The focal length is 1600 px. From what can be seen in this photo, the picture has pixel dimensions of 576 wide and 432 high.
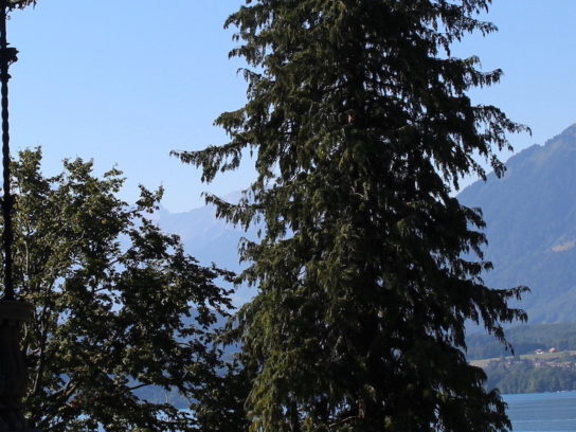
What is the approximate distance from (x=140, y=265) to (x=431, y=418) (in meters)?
7.31

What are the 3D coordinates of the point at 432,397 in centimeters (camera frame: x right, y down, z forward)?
(252, 316, 2816)

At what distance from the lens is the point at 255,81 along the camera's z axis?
99.7ft

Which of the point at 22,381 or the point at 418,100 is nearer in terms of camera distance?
the point at 22,381

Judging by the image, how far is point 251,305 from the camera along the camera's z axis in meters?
29.8

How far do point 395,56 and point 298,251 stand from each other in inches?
156

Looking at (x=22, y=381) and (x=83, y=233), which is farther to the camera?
(x=83, y=233)

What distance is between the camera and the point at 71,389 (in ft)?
102

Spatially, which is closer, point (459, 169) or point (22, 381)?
point (22, 381)

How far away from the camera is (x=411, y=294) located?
2853 centimetres

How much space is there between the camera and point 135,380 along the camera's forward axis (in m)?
32.7

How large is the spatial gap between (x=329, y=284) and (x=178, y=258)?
5.76 m

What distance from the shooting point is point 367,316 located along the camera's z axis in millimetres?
28818

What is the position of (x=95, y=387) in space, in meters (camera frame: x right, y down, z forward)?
(-3.63, 3.23, 30.48)

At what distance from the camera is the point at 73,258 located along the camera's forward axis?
31.8 metres

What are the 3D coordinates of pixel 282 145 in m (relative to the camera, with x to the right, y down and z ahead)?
(-0.11, -1.33, 30.11)

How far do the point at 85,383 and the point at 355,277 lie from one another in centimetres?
606

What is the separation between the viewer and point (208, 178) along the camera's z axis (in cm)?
3109

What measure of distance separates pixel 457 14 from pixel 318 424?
814 centimetres

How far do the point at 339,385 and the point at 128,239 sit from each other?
6.47 meters

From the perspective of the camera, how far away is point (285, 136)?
1187 inches
